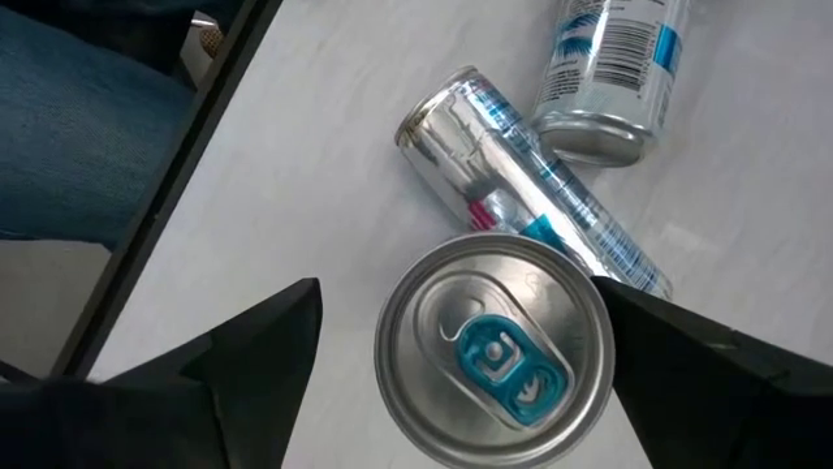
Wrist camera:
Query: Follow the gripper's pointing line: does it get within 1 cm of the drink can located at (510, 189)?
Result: no
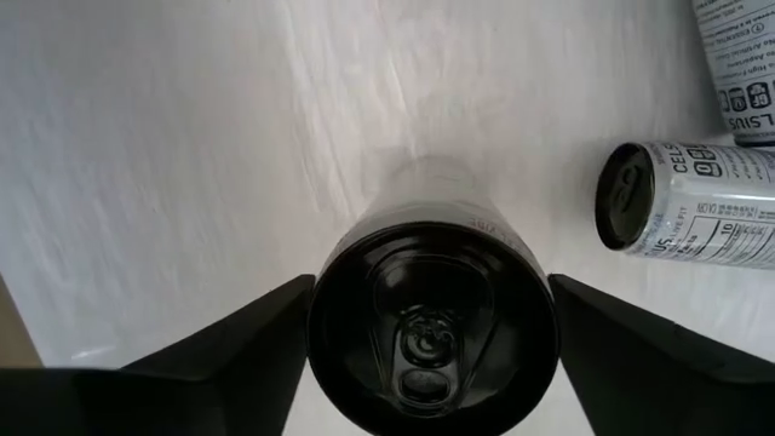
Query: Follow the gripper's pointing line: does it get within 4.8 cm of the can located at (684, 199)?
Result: no
